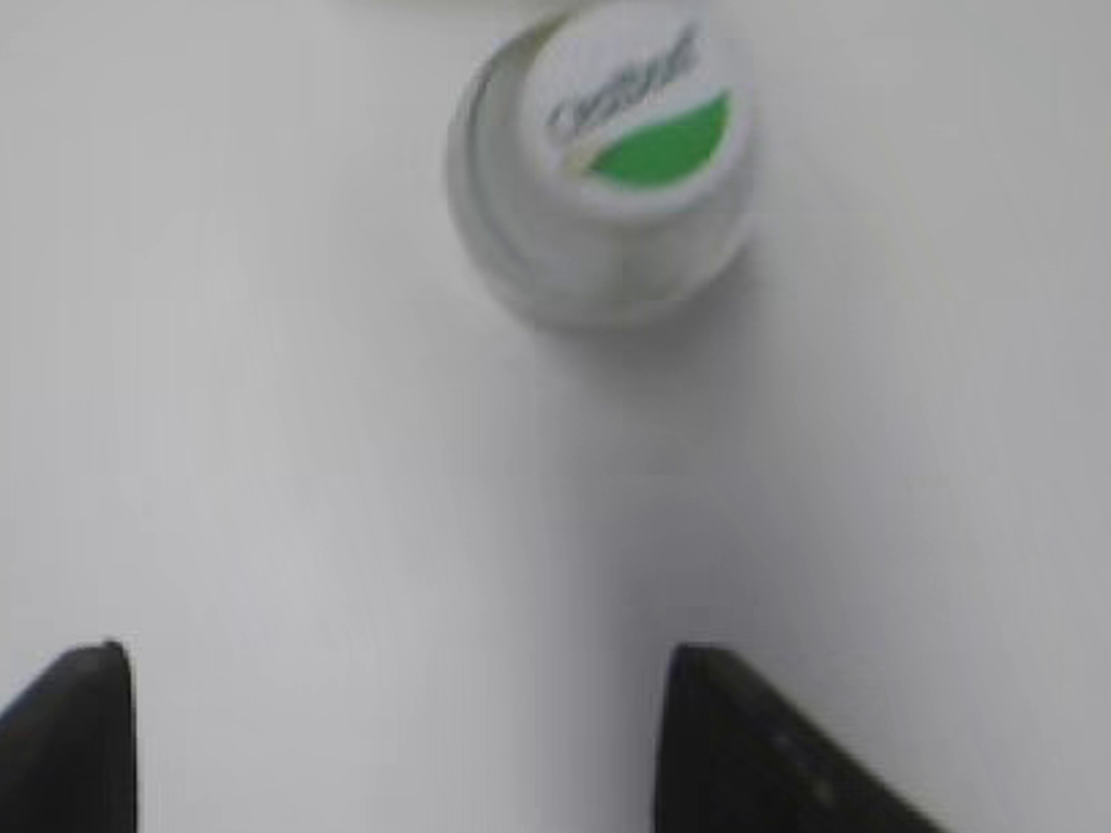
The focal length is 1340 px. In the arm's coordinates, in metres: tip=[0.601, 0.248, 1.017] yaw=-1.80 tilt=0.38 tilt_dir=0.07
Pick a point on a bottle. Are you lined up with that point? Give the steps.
Bottle: at (599, 157)
Going straight down, the gripper lands at: (474, 498)
Gap right in the picture: about 0.021 m
Gap up in the picture: about 0.062 m
Picture right, in the arm's axes = (cos(yaw), sin(yaw)) = (cos(-1.80), sin(-1.80)) = (-0.227, -0.974)
Picture up, in the arm's axes = (-sin(yaw), cos(yaw)) = (0.974, -0.227)
Move = gap right * picture right + gap up * picture up = 0.021 * (-0.227, -0.974) + 0.062 * (0.974, -0.227) = (0.056, -0.035) m
Target = tip + move = (0.601, 0.248) + (0.056, -0.035) = (0.657, 0.213) m
Distance to move = sqrt(0.056^2 + (-0.035)^2) = 0.066 m
Lined up (within 0.02 m)? 0.066 >= 0.02, so no
